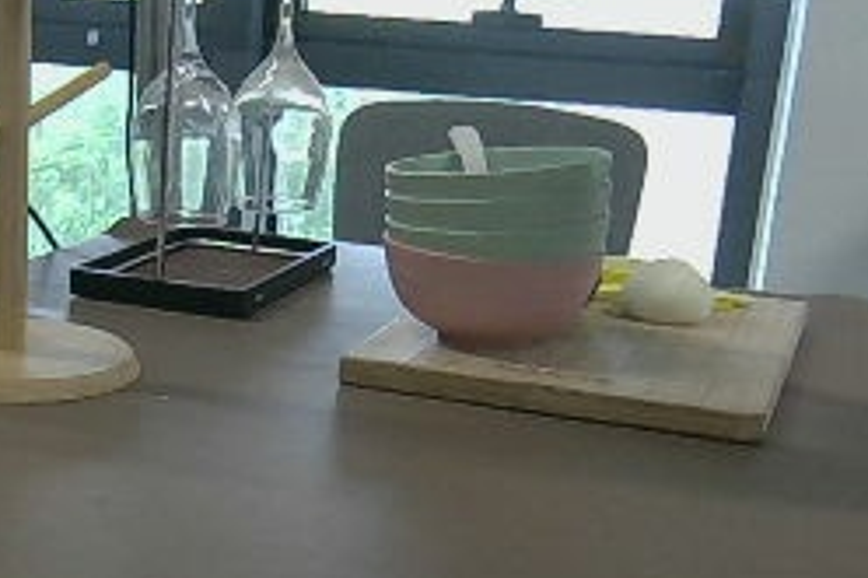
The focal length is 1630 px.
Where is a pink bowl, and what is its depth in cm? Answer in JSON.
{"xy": [474, 299], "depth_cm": 92.5}
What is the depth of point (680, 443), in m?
0.85
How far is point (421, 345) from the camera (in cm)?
95.1
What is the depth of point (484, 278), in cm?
91.5
